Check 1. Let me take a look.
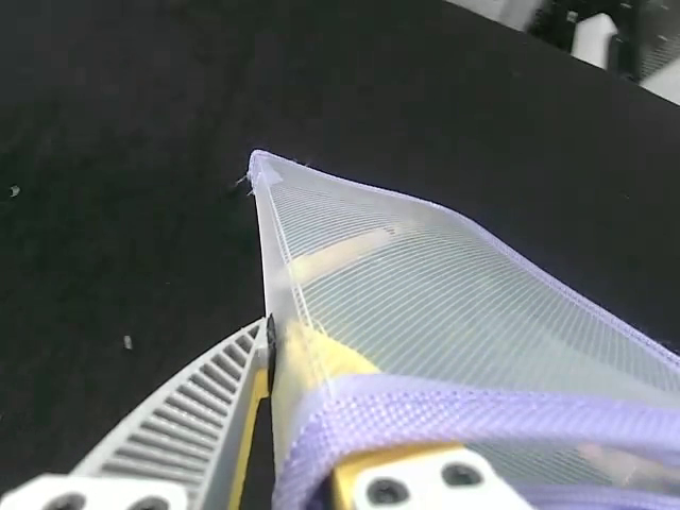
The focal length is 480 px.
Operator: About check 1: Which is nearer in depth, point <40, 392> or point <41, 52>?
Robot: point <40, 392>
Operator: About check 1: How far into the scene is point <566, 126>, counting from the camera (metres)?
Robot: 0.379
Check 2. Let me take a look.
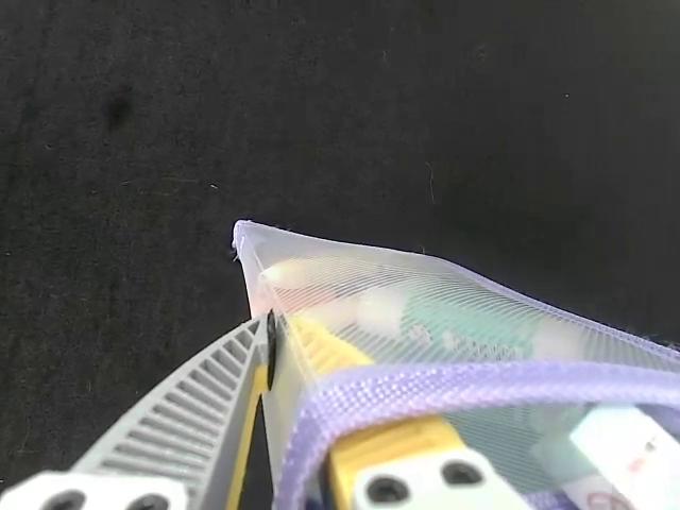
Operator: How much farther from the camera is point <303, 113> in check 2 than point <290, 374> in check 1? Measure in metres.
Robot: 0.169
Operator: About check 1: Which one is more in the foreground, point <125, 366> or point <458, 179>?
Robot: point <125, 366>
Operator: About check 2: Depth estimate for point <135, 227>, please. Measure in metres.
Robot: 0.260
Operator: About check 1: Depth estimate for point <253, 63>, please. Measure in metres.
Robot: 0.339
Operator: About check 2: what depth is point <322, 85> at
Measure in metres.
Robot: 0.283
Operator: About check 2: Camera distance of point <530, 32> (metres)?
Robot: 0.312
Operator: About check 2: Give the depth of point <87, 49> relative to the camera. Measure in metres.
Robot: 0.256
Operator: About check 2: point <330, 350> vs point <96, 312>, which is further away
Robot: point <96, 312>
